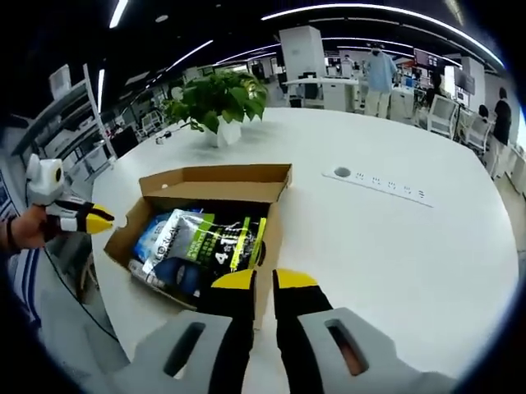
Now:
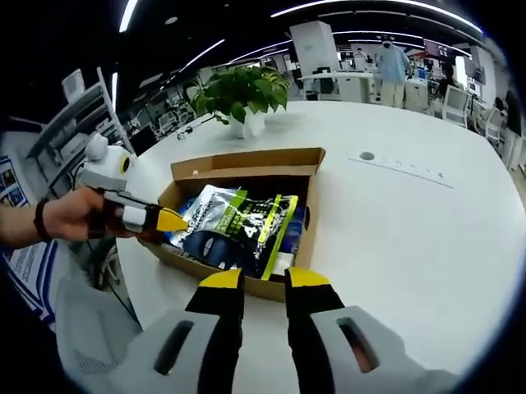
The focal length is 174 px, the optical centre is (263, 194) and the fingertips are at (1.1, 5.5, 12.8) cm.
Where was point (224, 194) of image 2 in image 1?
[192, 218]
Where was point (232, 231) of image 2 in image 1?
[203, 258]
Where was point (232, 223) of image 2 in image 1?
[202, 250]
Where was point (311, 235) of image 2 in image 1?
[270, 263]
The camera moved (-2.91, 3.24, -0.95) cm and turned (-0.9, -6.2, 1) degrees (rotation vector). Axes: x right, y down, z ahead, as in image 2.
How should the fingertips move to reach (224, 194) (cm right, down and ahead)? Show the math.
Match in image 1: (192, 218)
Lens distortion: too large to triangulate
Depth by eye ≈ 26.6 cm
Right of the camera ≈ -6.1 cm
Down from the camera ≈ -0.1 cm
Offset = (right, down, depth) - fingertips = (-6.1, -0.1, 26.6) - (1.1, 5.5, 12.8) = (-7.2, -5.6, 13.8) cm
Between the fingers? no
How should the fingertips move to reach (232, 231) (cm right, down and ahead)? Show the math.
Match in image 1: (203, 258)
Lens distortion: too large to triangulate
Depth by eye ≈ 21.2 cm
Right of the camera ≈ -4.0 cm
Down from the camera ≈ 4.7 cm
Offset = (right, down, depth) - fingertips = (-4.0, 4.7, 21.2) - (1.1, 5.5, 12.8) = (-5.1, -0.8, 8.4) cm
Between the fingers? no
